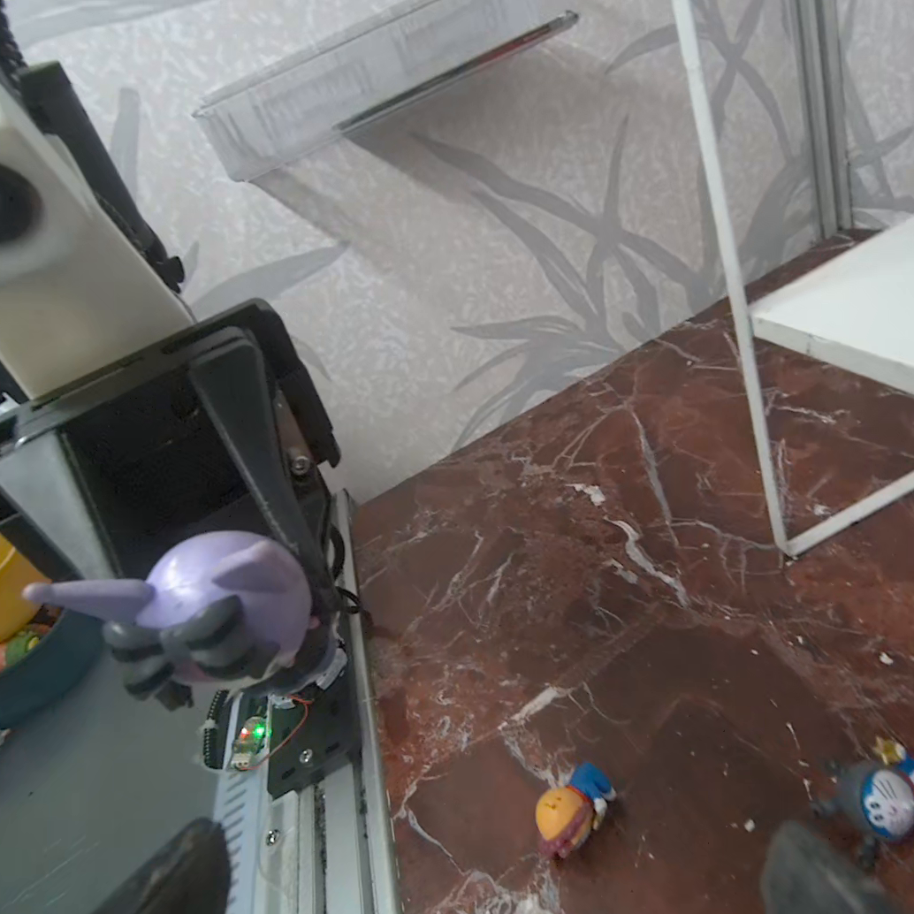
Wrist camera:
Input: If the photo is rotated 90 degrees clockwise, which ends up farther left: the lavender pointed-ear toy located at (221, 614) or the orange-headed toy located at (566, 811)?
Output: the orange-headed toy
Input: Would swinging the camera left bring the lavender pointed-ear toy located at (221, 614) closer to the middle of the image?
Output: yes
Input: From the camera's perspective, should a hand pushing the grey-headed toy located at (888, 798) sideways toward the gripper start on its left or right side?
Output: right
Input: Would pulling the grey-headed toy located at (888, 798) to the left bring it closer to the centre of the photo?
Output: yes
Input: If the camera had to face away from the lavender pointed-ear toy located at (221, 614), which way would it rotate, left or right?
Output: right
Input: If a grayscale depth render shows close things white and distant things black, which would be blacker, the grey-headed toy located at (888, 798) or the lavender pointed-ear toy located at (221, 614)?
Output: the grey-headed toy
